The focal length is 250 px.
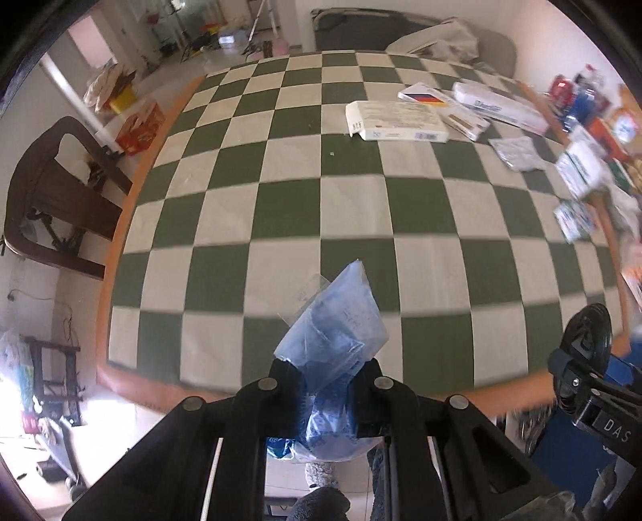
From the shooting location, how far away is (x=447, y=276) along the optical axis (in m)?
0.22

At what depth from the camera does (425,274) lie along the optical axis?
8.64 inches

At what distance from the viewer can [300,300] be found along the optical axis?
8.71 inches

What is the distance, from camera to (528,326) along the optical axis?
191mm

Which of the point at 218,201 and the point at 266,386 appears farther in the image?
the point at 218,201

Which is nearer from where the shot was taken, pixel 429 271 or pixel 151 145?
pixel 429 271

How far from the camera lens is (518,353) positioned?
0.18 m

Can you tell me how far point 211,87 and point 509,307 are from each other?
644mm

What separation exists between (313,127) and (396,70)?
0.26 meters

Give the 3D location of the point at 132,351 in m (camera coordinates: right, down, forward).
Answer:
(-0.228, 0.096, 0.217)

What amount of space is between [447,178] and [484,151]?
0.344 ft

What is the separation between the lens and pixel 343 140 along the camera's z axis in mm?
279

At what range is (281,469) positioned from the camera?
75.2cm

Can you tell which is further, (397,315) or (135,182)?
(135,182)

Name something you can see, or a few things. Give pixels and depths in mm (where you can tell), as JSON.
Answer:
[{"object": "checkered table", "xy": [281, 209], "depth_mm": 253}, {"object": "crumpled blue plastic bag", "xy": [333, 341]}]

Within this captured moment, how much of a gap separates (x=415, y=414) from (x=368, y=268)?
17.2 cm

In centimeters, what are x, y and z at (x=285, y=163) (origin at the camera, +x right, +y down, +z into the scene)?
(-4.4, -13.1, 27.3)

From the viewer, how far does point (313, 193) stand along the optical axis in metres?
0.26
